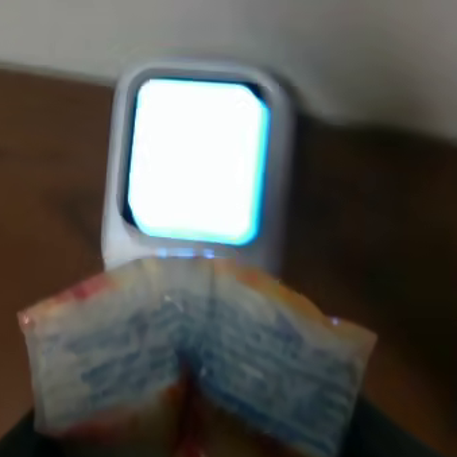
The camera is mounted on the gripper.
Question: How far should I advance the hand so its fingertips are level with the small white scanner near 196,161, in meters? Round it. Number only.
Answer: 0.14

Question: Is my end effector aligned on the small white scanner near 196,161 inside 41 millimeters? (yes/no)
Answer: yes

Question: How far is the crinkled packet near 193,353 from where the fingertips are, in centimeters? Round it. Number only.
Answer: 3

